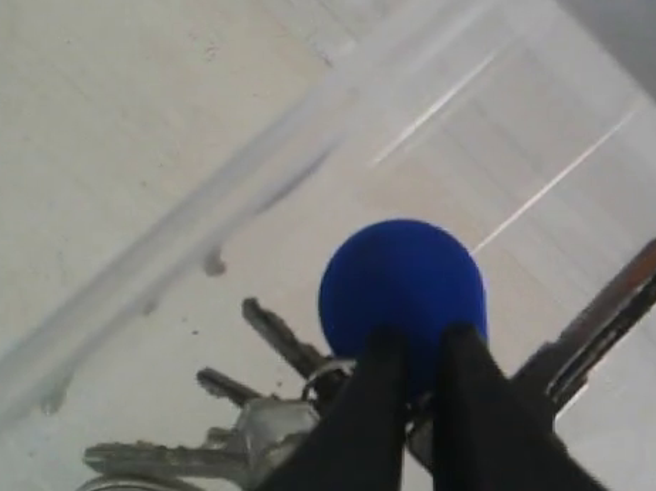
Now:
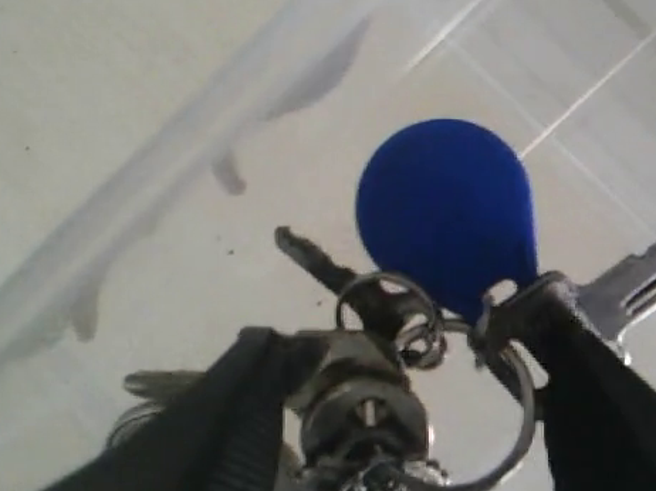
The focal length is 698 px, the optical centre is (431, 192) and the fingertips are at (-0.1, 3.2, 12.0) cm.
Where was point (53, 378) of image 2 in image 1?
[17, 450]
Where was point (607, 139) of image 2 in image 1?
[555, 236]
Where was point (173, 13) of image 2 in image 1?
[146, 80]
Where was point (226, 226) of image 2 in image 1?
[202, 305]
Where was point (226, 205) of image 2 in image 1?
[205, 286]
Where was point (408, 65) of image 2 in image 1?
[374, 161]
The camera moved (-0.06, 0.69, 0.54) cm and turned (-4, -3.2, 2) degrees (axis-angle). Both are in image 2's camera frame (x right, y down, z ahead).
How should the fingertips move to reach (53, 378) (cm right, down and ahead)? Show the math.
Same point in image 1: (17, 450)
Lens distortion: too large to triangulate
Estimated depth ~ 26.4 cm
Right of the camera ~ -14.1 cm
Down from the camera ~ 6.9 cm
Offset = (right, down, depth) - fingertips = (-14.1, 6.9, 26.4) - (-0.1, 3.2, 12.0) = (-14.0, 3.7, 14.4) cm
Between the fingers? no
